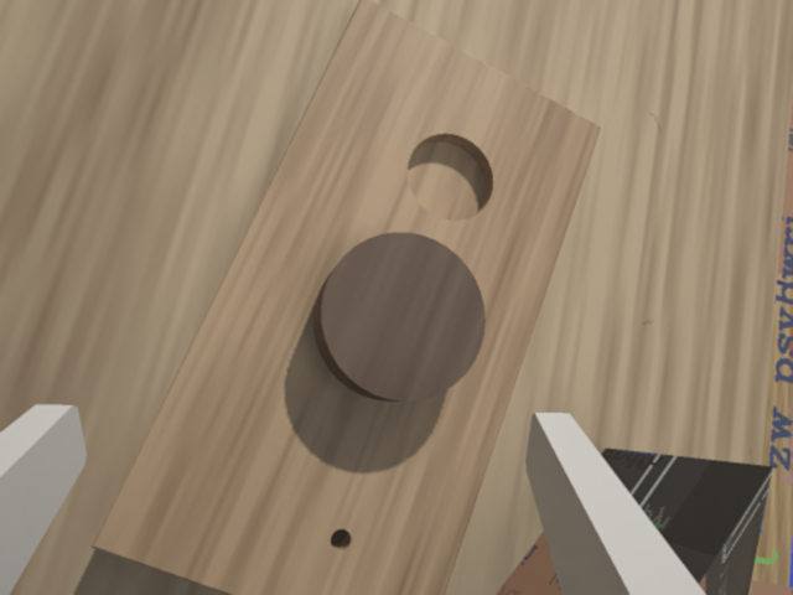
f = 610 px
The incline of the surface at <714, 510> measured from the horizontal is 90 deg.
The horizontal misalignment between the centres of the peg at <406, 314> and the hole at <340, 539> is 5.2 centimetres.
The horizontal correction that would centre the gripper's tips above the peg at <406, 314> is 3.5 centimetres.
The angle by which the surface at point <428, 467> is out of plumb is 90 deg.
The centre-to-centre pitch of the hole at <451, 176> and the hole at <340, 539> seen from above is 9.5 centimetres.
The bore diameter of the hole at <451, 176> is 2.4 centimetres.
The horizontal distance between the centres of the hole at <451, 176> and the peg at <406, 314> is 4.3 centimetres.
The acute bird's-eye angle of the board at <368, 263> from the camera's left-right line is 68 deg.
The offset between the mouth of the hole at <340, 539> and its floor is 0.7 centimetres.
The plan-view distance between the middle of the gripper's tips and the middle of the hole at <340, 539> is 2.9 centimetres.
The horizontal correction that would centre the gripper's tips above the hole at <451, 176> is 7.7 centimetres.
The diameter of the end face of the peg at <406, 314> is 3.9 centimetres.
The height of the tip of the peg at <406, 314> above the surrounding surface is 1.4 centimetres.
